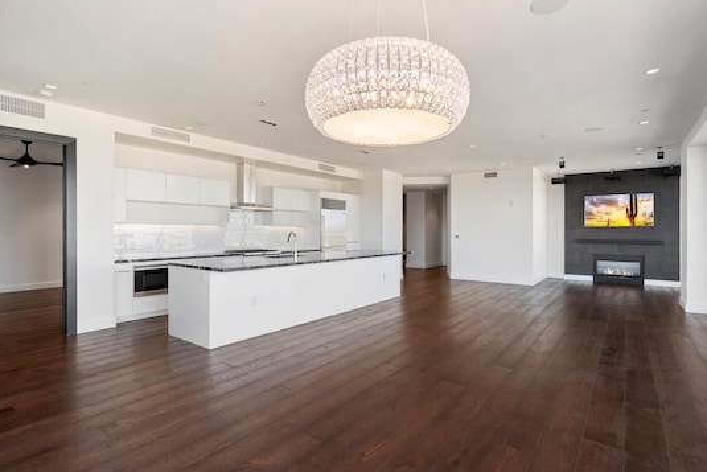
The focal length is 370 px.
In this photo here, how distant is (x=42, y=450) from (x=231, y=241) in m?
5.35

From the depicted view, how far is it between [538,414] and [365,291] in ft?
12.6

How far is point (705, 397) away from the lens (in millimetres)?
2990

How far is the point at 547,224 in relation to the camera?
10.4 meters

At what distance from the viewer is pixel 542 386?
3.19m

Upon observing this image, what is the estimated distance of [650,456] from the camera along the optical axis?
222 cm

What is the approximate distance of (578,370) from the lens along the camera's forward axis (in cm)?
355

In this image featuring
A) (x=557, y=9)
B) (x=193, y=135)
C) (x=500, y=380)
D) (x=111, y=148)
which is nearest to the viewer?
(x=557, y=9)

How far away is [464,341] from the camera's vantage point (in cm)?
445

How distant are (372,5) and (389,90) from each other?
961 millimetres

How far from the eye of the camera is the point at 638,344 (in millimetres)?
4375

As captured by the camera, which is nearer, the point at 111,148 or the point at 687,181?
the point at 111,148

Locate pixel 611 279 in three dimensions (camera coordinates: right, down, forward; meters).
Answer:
(6.55, 1.10, 9.49)

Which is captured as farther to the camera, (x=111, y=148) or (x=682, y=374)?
(x=111, y=148)

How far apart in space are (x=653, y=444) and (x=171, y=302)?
4752 millimetres

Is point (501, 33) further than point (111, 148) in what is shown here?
No

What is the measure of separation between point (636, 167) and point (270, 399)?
1026 centimetres

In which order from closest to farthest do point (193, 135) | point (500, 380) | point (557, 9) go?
point (557, 9)
point (500, 380)
point (193, 135)

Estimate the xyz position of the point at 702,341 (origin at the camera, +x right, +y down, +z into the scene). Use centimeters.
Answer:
(415, 125, 446)

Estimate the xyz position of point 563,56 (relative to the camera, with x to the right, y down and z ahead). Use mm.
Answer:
(1848, -1583, 3233)

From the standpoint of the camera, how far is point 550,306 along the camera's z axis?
21.6 feet

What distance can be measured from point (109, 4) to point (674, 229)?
11.4 metres

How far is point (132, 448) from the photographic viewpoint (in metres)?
2.27
